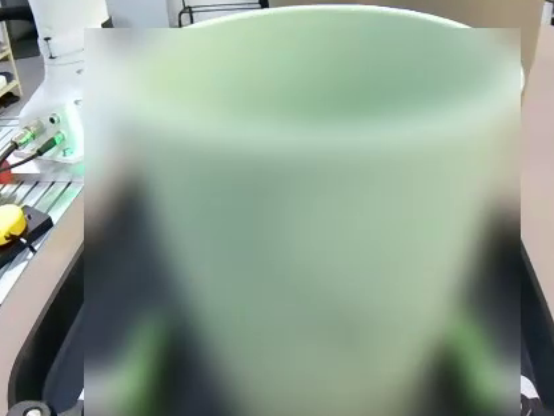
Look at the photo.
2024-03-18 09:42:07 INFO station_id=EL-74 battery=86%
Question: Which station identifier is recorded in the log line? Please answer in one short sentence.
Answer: The recorded station identifier is EL-74.

Question: Depth reading at the surface at (51, 379)?
Answer: 21.7 centimetres

Question: From the camera's point of view, is the mint cup near (302, 244) more than 4 centimetres away? Reply YES or NO.
Answer: YES

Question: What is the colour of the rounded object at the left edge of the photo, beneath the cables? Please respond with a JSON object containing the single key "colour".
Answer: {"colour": "yellow"}

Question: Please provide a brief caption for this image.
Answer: Close view of a blurred pale green cup

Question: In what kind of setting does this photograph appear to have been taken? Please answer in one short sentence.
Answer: The photograph appears to have been taken in a laboratory or workshop.

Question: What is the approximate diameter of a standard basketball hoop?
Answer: About 46 centimetres (18 inches)

Question: How far away from the viewer does the surface at (438, 318) sit?
Answer: 8.5 centimetres

Question: Can you tell how far the surface at (417, 150) is from the camera?
Answer: 8.6 centimetres

